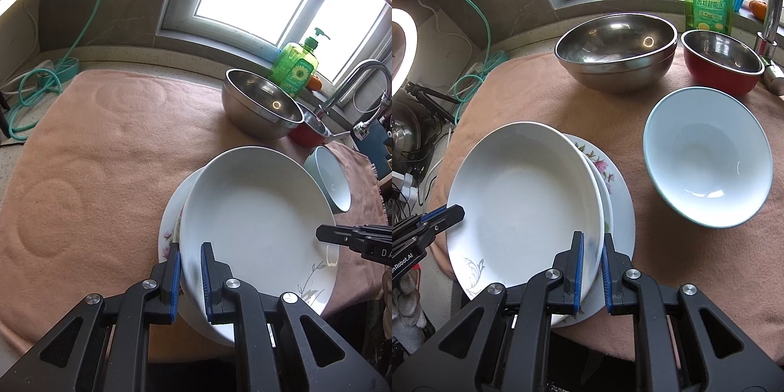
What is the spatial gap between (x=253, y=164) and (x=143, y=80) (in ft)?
0.846

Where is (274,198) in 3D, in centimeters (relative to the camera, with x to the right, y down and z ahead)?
(8.3, 0.2, 18.5)

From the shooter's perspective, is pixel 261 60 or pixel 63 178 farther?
pixel 261 60

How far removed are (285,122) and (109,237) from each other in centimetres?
25.0

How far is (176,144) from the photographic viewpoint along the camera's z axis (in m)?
0.226

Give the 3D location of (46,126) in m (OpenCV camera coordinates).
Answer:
(-0.201, -0.097, 0.178)

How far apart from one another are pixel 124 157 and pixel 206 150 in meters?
0.103

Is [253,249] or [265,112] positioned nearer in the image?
[253,249]

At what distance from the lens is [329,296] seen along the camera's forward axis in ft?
0.438

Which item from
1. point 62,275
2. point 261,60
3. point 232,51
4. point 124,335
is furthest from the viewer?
point 261,60

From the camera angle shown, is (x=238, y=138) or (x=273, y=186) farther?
(x=238, y=138)

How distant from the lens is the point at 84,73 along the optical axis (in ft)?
0.798

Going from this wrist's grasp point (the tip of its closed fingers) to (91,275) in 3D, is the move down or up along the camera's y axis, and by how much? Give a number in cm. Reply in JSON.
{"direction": "down", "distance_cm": 3.3}

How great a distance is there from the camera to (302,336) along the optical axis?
0.146 feet

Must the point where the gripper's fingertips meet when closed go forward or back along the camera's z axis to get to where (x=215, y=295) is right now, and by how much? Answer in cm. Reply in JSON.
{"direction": "back", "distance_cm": 5.5}

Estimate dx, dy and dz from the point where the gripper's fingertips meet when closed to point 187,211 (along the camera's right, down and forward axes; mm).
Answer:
(-3, -27, -3)

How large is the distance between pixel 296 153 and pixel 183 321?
0.323 meters

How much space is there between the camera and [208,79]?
415 mm

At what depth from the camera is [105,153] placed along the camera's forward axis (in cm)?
19.2

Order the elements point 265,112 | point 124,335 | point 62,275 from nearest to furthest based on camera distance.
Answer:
point 124,335 < point 62,275 < point 265,112

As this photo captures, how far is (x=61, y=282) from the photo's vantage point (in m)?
0.123

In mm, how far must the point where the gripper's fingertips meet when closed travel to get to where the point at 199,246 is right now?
6

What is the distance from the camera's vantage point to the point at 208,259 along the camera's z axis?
0.100 meters

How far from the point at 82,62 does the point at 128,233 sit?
49.3 centimetres

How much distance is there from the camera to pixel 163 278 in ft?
0.272

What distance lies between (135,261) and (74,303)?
0.243 feet

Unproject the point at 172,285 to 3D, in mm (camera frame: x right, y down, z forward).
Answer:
(-11, 42, 78)
